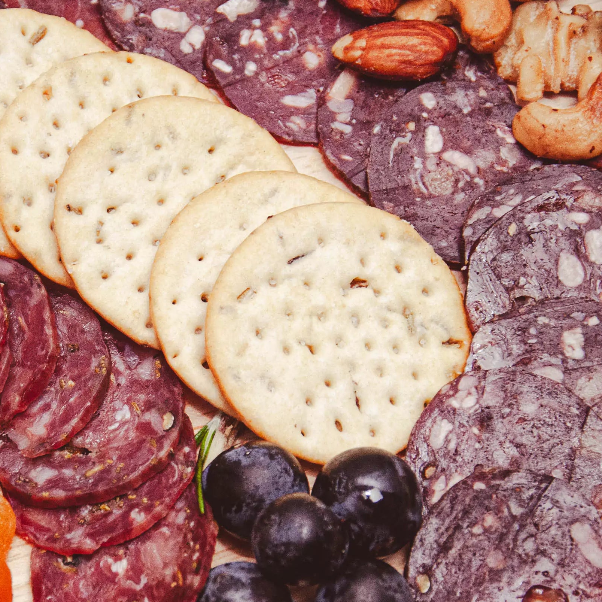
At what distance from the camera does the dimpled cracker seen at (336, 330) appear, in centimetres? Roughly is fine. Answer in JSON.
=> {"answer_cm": 25}
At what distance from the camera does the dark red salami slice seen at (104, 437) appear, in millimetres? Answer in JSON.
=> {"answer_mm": 238}
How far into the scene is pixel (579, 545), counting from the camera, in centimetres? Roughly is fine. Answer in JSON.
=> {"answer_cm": 23}
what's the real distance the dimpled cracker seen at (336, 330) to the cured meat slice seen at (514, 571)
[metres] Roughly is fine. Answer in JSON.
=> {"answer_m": 0.06}
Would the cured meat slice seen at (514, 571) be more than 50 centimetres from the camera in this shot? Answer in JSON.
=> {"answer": false}
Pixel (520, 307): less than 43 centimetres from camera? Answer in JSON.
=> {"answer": true}
